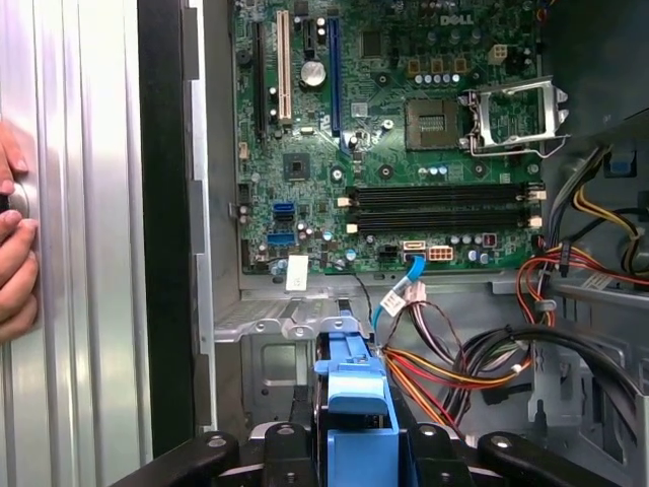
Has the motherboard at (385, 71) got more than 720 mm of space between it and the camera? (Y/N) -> N
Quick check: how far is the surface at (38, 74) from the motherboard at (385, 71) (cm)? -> ~30.0 cm
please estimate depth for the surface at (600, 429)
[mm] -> The depth is 317 mm.
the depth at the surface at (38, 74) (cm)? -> Close to 34.6 cm.
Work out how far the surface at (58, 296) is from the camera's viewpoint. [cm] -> That's 34.7 cm.
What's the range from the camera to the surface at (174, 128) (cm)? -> The camera is 16.8 cm from the surface at (174, 128).
